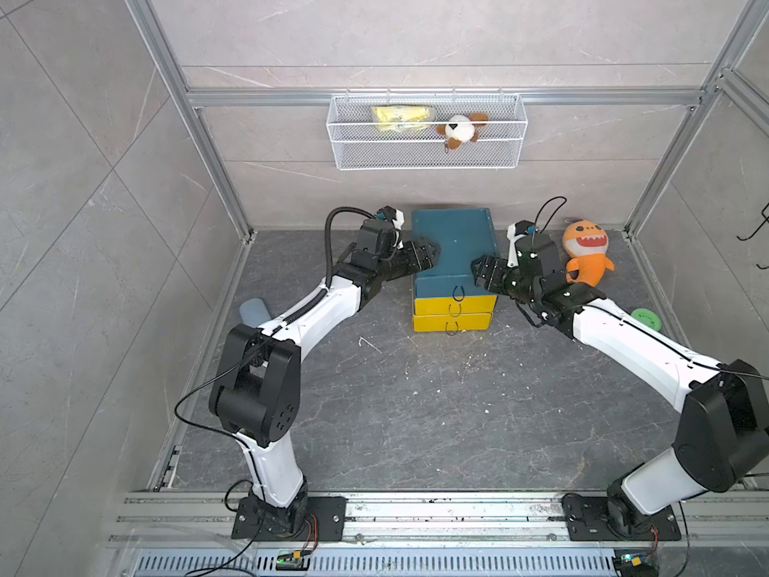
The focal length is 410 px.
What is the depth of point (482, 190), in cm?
117.0
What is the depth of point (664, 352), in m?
0.499
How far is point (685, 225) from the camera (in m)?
1.041
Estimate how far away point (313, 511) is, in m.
0.754
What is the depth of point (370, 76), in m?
0.915
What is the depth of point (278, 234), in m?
1.221
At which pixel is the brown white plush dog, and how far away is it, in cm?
(459, 130), 86.5 cm
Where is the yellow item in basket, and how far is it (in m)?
(388, 119), 0.855 m
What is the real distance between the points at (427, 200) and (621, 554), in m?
0.902
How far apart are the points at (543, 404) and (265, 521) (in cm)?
58.4
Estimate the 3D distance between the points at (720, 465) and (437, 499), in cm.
50.8
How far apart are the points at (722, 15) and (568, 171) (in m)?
0.434
